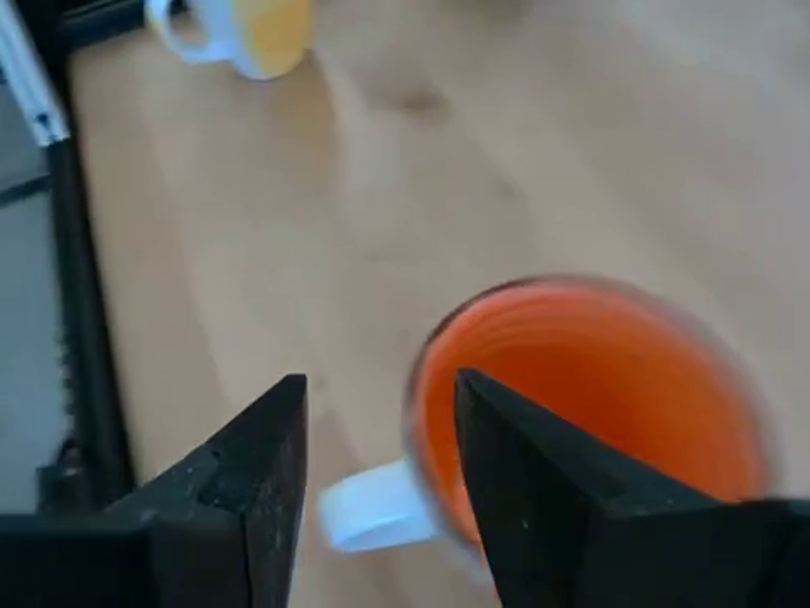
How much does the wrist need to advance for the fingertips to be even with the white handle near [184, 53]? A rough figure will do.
29 cm
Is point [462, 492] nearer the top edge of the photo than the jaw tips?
no
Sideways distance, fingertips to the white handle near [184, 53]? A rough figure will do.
11 cm left
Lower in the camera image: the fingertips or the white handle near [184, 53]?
the fingertips
